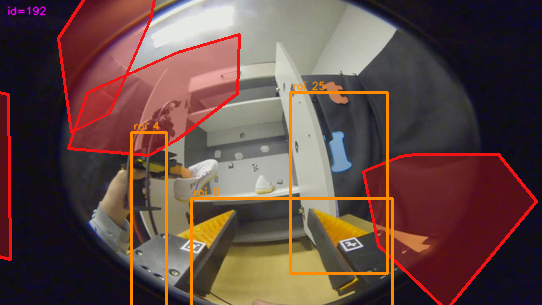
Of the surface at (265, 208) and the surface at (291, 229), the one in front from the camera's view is the surface at (291, 229).
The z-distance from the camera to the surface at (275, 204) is 70.4 centimetres.
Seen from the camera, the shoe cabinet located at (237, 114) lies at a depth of 67.6 centimetres.
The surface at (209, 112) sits 59.3 centimetres from the camera.
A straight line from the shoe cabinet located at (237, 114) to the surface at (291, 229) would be 67.6 centimetres long.
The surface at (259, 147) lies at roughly 80.7 centimetres from the camera.
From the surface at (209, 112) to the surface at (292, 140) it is 43.8 centimetres.
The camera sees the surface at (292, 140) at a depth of 49.1 centimetres.
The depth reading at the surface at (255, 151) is 80.2 centimetres.
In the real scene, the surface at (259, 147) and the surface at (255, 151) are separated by 3.9 centimetres, point to point.
